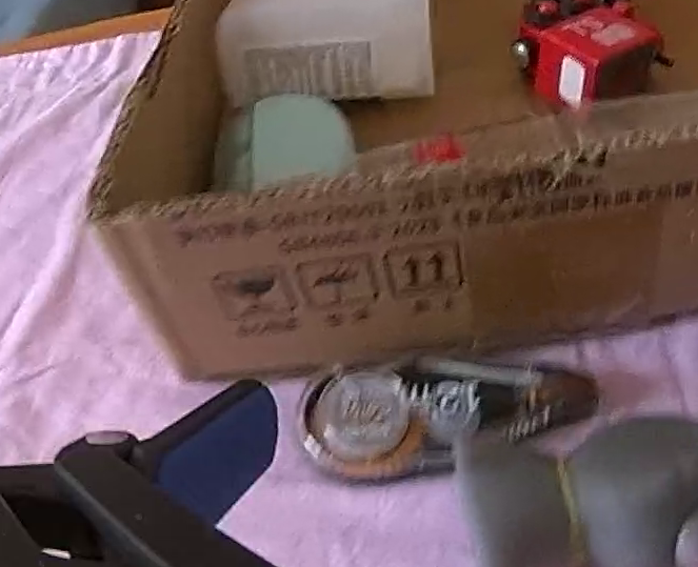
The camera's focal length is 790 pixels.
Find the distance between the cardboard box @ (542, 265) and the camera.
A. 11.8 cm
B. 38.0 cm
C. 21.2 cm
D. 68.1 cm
C. 21.2 cm

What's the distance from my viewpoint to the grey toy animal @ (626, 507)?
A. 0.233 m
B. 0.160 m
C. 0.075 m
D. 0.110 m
B. 0.160 m

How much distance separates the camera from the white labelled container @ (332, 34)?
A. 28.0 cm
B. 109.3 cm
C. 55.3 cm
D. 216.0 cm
A. 28.0 cm

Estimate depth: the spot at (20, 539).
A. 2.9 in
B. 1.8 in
A. 2.9 in

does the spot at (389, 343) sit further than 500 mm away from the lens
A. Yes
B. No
B. No

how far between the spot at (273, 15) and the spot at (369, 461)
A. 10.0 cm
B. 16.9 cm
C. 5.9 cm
B. 16.9 cm

